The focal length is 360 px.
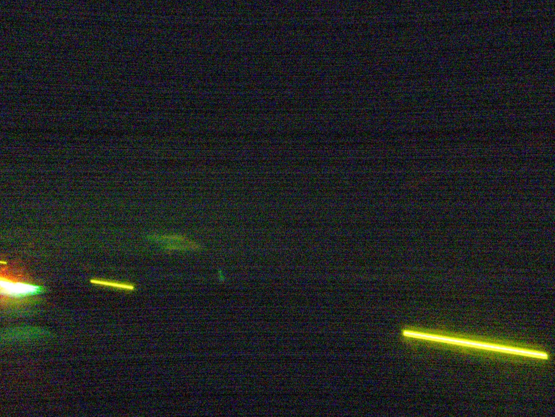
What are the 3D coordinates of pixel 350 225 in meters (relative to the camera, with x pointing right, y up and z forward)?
(0.43, -0.10, 2.13)

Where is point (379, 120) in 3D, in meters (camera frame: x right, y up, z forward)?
(0.58, 0.48, 2.07)

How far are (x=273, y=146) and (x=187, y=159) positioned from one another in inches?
30.9

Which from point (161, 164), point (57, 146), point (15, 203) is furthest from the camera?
point (15, 203)

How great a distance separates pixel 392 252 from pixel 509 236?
55 cm

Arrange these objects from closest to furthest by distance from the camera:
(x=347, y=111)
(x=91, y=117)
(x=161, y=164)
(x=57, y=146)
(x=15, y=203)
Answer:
(x=347, y=111) → (x=161, y=164) → (x=91, y=117) → (x=57, y=146) → (x=15, y=203)

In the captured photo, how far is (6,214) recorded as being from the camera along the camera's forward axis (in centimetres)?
429

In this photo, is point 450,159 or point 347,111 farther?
point 347,111

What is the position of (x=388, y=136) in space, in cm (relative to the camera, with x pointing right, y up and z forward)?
(62, 39, 204)

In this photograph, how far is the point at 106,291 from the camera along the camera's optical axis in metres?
3.35

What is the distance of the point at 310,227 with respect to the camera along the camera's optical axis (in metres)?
2.25

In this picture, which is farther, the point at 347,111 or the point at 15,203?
the point at 15,203

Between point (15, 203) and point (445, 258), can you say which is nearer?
point (445, 258)

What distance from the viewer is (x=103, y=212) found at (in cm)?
331

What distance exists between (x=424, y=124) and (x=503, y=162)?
0.41 meters

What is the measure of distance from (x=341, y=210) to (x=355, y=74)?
0.76 meters

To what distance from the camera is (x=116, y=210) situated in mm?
3207

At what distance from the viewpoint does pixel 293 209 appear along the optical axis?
7.59 feet

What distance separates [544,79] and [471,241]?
2.55ft

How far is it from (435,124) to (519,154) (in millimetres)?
404

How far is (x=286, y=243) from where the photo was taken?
2362mm

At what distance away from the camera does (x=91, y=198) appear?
3.40 metres

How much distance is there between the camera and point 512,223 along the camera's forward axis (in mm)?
1742
